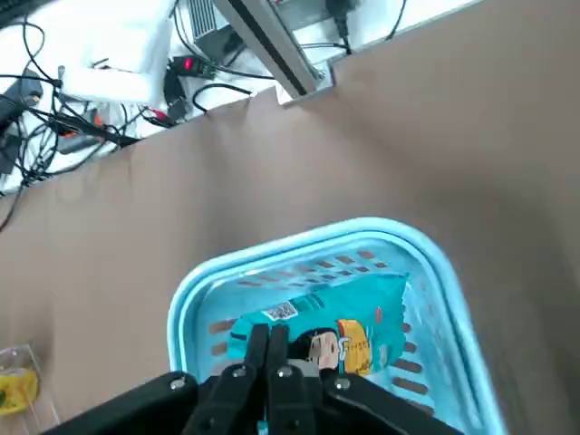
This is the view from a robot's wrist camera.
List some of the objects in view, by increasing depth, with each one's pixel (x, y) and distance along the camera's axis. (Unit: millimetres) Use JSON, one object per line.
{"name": "yellow object", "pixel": [357, 360], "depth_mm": 166}
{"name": "teal snack bag", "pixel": [354, 326], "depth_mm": 168}
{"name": "light blue plastic basket", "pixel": [442, 371], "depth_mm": 259}
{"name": "black power adapter", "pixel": [24, 93], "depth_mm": 694}
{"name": "black power adapter", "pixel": [10, 144], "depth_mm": 703}

